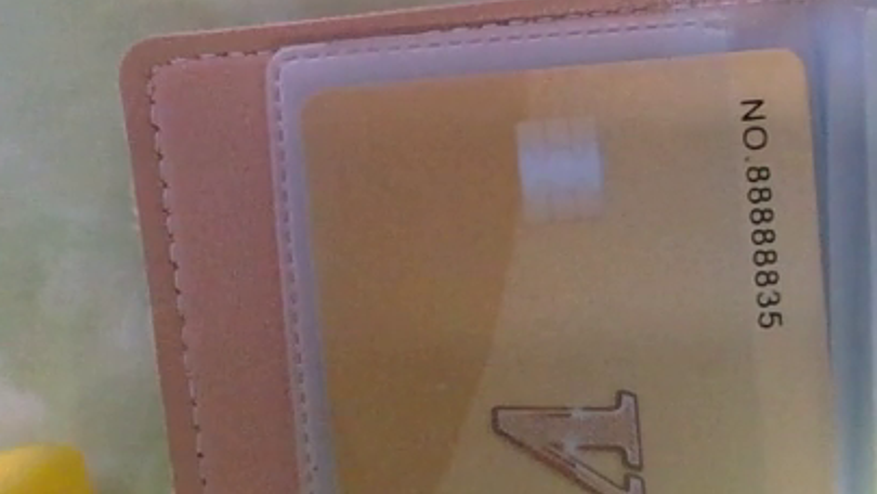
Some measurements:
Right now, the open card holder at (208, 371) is 0.03m from the gripper tips.
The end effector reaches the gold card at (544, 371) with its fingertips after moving 0.00m right, 0.01m up and 0.00m forward.
